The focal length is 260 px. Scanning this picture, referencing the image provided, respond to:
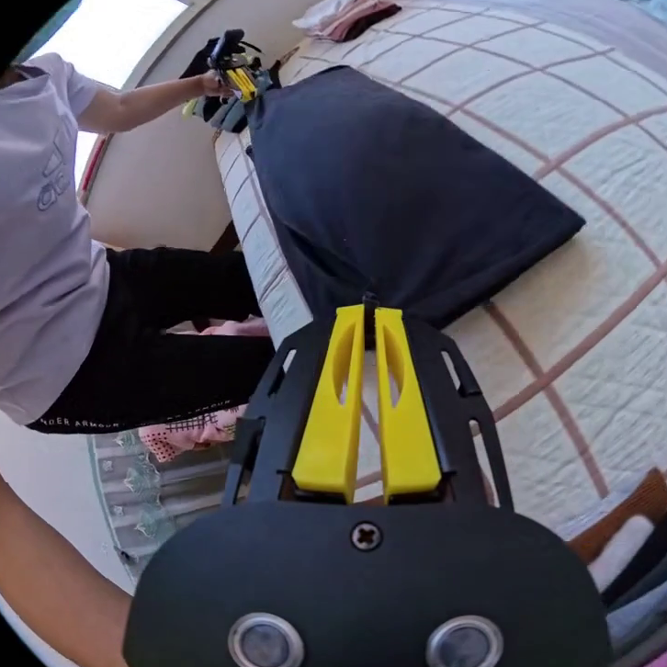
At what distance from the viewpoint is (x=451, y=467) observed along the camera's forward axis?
0.057m

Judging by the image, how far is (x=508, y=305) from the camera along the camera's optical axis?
19.8 centimetres

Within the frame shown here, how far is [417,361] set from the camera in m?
0.087

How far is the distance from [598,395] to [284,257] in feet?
1.416

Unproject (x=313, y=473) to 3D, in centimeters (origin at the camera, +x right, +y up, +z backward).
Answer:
(-0.6, -3.6, -6.1)

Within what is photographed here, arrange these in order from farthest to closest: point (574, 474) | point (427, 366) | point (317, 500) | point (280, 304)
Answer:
1. point (280, 304)
2. point (574, 474)
3. point (427, 366)
4. point (317, 500)

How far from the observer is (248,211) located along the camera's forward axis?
505 millimetres

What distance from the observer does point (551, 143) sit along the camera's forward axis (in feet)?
0.569

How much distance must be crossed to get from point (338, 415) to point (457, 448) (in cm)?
3.6

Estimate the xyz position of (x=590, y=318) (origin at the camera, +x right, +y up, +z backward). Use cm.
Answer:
(22.1, 1.6, -14.9)

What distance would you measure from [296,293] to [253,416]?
0.303m

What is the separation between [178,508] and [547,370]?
3.771 feet

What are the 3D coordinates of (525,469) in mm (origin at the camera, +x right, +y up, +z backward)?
(167, -121, -165)

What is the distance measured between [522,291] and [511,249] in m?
0.041

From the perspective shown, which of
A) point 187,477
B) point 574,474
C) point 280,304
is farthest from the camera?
point 187,477

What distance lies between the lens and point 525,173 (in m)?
0.194

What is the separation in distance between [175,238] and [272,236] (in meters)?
1.360

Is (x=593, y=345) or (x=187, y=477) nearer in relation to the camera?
(x=593, y=345)

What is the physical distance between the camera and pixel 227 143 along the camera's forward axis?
2.340 ft

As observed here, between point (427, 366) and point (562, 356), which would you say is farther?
point (562, 356)

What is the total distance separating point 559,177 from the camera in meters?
0.171

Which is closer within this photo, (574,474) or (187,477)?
(574,474)

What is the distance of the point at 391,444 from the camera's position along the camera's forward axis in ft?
0.214
